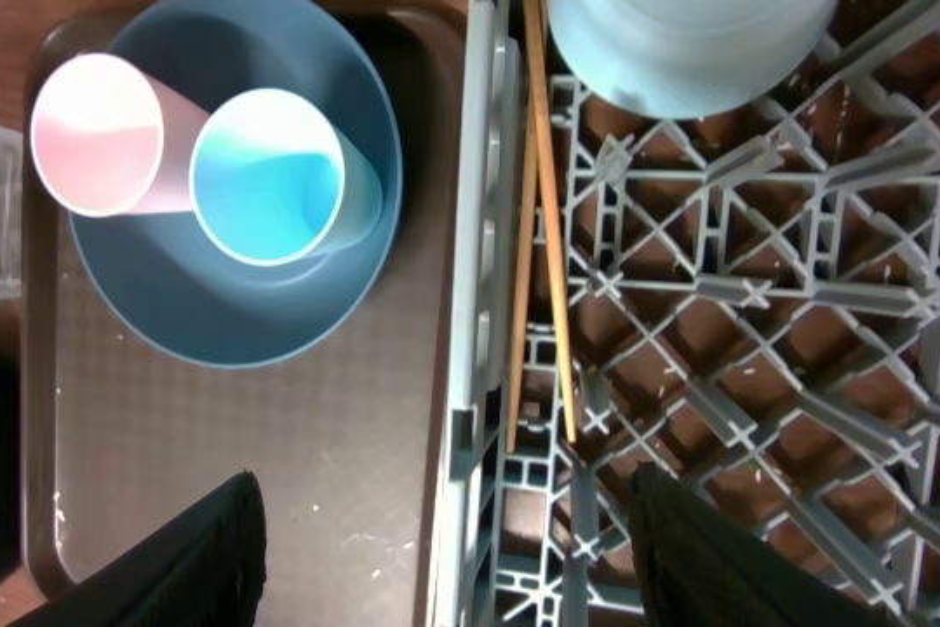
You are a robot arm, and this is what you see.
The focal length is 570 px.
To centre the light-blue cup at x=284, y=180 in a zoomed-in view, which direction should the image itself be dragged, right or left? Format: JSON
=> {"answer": "right"}
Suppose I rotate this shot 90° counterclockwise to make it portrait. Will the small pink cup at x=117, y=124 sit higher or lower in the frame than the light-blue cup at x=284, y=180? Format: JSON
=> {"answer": "lower"}
